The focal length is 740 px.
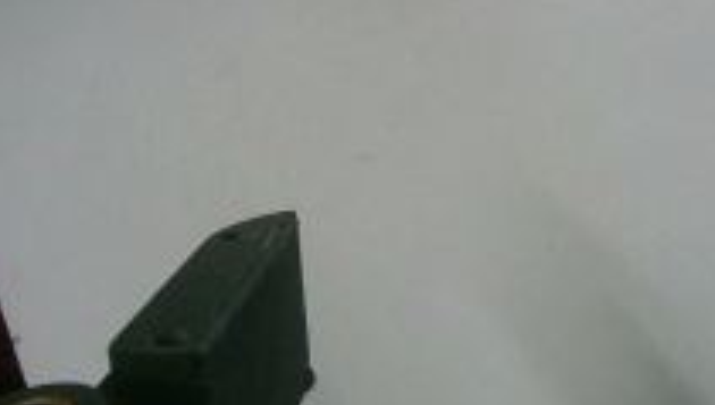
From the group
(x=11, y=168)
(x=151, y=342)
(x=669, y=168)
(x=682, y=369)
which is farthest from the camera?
(x=11, y=168)

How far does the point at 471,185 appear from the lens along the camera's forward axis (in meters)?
0.175

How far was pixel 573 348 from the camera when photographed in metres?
0.143

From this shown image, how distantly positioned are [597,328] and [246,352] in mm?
85

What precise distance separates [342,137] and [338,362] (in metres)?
0.063

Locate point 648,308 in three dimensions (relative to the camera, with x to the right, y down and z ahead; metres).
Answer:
(0.058, 0.021, 0.141)

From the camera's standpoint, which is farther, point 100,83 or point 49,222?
point 100,83

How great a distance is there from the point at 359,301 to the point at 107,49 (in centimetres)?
14.4

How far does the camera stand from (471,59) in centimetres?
19.6

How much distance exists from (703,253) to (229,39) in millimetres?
158

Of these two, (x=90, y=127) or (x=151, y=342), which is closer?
(x=151, y=342)

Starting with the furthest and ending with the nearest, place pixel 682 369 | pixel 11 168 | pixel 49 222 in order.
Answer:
pixel 11 168
pixel 49 222
pixel 682 369

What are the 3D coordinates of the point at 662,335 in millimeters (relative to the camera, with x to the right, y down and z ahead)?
(60, 26, 137)

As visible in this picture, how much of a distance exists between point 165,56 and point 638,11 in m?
0.146

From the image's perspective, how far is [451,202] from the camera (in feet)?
0.574

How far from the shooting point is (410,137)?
7.50 inches

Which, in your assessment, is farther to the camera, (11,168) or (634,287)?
(11,168)

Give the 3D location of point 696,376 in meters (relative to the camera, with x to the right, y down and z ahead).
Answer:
(0.064, 0.032, 0.130)

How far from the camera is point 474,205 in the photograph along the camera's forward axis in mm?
171

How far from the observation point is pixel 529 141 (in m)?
0.174

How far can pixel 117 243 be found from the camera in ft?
0.704

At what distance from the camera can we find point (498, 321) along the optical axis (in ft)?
0.503

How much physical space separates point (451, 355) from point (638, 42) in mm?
89
